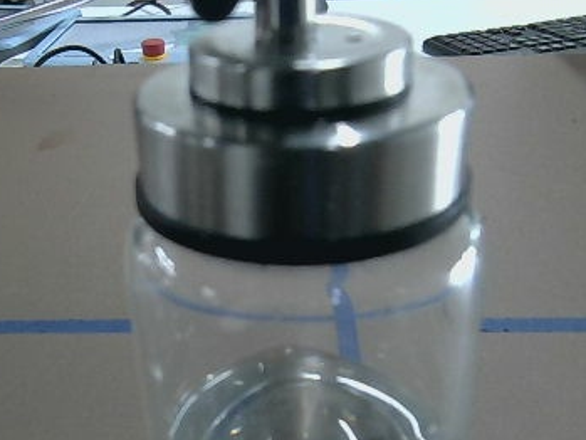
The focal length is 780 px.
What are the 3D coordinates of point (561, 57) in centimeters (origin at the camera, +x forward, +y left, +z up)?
(69.4, -22.6, 13.6)

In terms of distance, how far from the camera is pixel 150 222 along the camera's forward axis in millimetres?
119

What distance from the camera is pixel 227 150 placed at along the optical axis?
10.4cm

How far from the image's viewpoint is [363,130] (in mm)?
108

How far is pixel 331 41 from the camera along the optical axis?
0.113 m

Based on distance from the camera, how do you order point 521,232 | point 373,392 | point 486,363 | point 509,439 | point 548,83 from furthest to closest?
point 548,83, point 521,232, point 486,363, point 509,439, point 373,392

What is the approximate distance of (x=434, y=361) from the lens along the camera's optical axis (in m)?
0.177

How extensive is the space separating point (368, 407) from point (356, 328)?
0.016m

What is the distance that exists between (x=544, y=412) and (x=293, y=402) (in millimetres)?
185

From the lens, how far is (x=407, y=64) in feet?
0.417

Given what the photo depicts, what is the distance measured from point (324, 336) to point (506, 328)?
0.217 metres

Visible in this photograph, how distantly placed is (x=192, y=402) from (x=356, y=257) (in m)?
0.054

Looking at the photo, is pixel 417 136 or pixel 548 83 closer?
pixel 417 136

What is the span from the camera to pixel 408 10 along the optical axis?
1266mm

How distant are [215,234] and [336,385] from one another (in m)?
0.052

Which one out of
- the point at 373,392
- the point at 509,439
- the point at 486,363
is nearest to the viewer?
the point at 373,392

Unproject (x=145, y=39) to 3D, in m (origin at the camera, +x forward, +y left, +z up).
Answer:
(1.051, 0.199, 0.242)

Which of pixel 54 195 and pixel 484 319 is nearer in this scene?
pixel 484 319

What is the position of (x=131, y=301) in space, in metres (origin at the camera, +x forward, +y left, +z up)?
(0.361, 0.076, -0.038)

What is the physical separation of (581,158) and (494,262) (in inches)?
5.95

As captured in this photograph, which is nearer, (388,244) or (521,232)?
(388,244)

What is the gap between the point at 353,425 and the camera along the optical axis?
15.2cm

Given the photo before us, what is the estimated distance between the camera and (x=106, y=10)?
1.243 m
